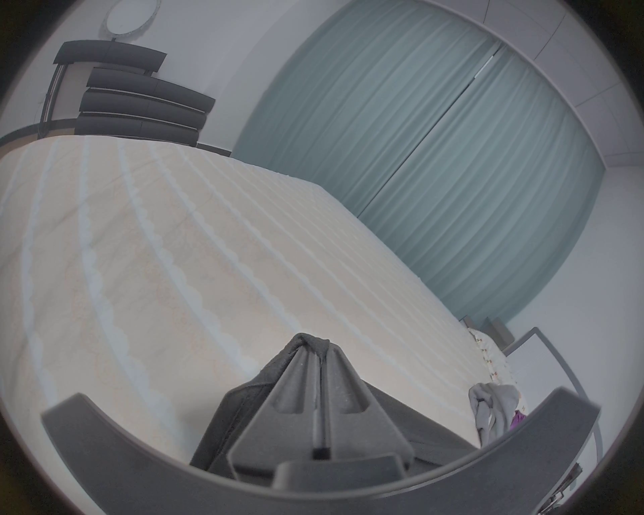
Which is the far one, point (455, 338) or point (377, 333)? point (455, 338)
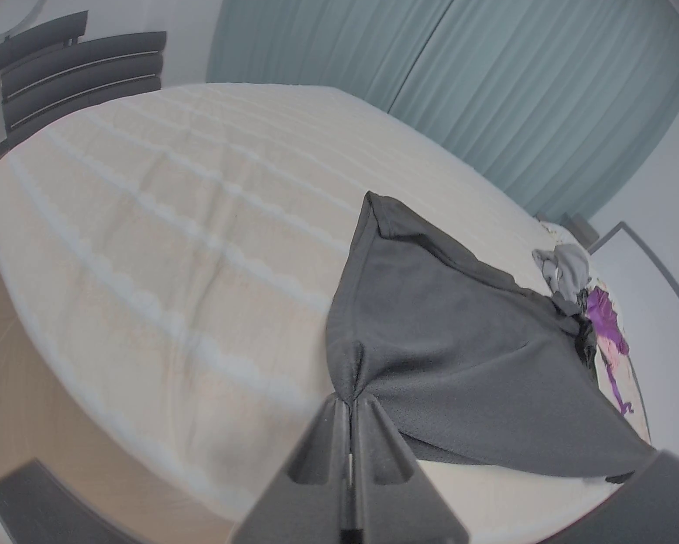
Which is the far one, point (169, 276) or point (533, 133)? point (533, 133)
